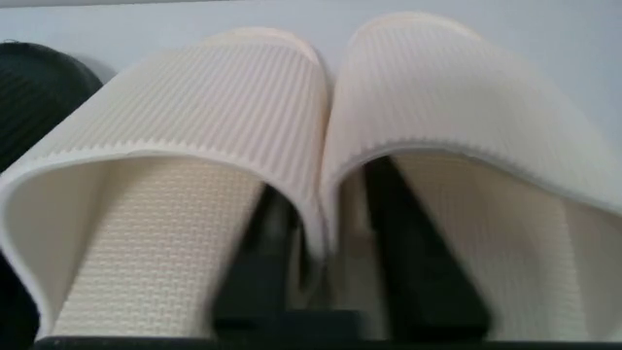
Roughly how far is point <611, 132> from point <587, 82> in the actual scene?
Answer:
0.034 m
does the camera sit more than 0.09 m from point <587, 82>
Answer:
yep
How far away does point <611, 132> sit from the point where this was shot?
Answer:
0.176 m
